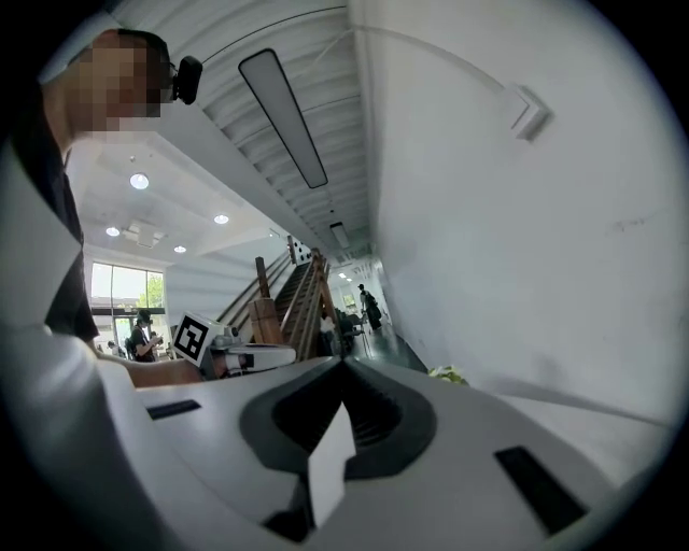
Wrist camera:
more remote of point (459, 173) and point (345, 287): Point (345, 287).
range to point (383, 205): 5 ft.
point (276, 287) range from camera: 13 ft.
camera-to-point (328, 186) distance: 7 ft.
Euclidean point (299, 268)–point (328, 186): 13 ft.
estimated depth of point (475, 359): 2 ft.
